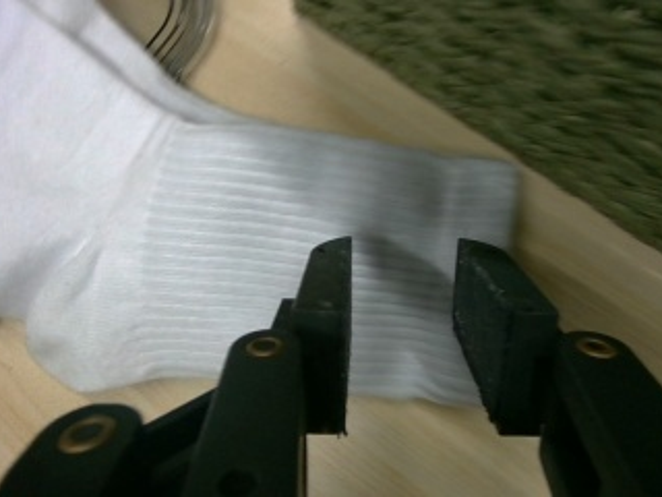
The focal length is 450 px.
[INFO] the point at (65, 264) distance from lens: 15 cm.
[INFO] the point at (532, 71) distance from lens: 9 cm.
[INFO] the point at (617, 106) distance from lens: 8 cm.
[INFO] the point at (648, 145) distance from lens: 9 cm.
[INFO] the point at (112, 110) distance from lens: 16 cm.
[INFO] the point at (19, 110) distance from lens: 16 cm.
